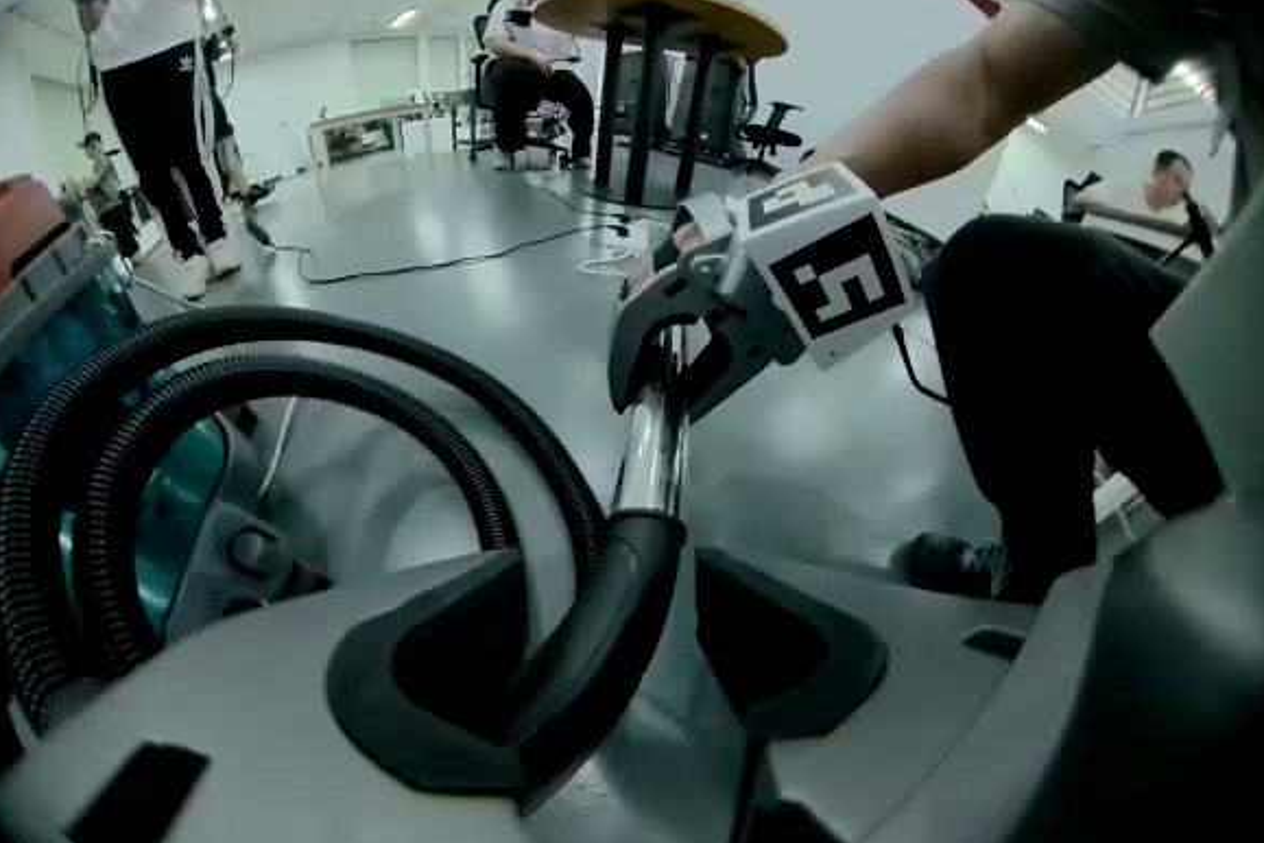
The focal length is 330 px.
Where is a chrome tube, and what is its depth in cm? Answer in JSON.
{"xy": [653, 466], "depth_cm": 18.9}
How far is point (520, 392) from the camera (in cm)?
46.8
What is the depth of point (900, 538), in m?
0.335
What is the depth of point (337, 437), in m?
0.377
